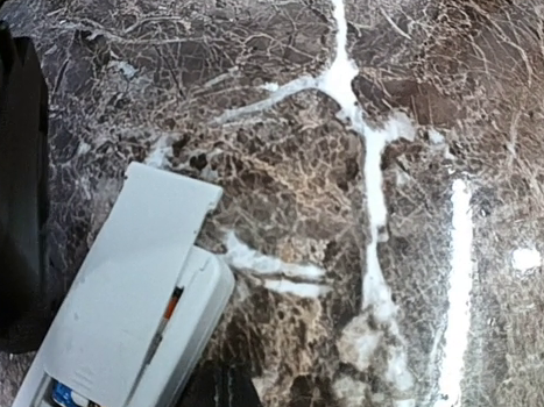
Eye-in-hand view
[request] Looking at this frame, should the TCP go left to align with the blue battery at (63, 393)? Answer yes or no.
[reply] Yes.
